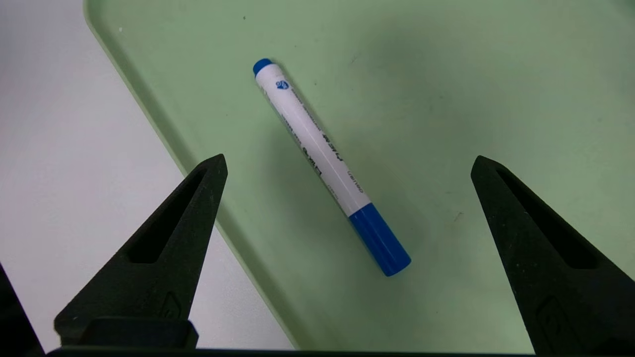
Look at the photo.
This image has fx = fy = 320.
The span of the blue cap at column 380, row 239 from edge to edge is 1.5 centimeters.
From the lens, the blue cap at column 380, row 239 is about 17.0 centimeters away.
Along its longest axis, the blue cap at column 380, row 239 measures 3.8 centimeters.
